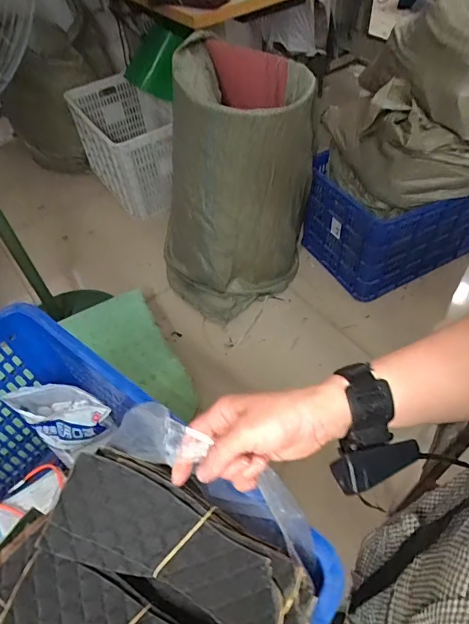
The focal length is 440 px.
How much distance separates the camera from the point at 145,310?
51.31 inches

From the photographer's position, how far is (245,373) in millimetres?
1285

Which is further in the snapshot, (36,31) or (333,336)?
(36,31)

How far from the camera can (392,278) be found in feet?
4.84

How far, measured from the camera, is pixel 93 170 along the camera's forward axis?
2.03m

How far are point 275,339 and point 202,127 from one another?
0.64 m

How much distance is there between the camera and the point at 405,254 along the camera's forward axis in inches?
54.58

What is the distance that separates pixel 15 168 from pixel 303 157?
5.112ft

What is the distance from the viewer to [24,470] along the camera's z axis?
86.0 centimetres

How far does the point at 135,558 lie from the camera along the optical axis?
45.1 centimetres

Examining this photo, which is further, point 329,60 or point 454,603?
point 329,60

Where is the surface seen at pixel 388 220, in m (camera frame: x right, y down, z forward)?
(0.434, -0.257, 1.233)

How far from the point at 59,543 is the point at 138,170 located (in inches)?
58.37

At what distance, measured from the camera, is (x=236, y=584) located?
16.54 inches

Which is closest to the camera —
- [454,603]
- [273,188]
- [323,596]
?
[454,603]

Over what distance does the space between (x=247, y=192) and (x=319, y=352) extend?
523 mm

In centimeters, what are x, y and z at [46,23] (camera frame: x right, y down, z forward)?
(-71.3, -109.4, 165.7)

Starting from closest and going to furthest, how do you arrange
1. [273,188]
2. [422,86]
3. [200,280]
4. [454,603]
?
[454,603]
[422,86]
[273,188]
[200,280]

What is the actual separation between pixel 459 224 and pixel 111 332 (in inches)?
44.28

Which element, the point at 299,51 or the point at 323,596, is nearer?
the point at 323,596

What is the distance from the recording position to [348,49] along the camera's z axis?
6.819ft

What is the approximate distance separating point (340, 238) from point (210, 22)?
0.81 metres

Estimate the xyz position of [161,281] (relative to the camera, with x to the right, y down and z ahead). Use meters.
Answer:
(-0.266, -0.111, 1.601)
